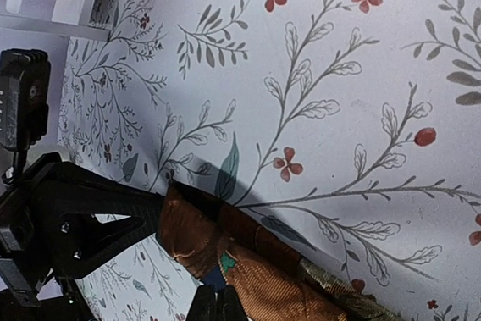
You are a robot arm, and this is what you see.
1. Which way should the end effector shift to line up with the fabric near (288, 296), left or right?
right
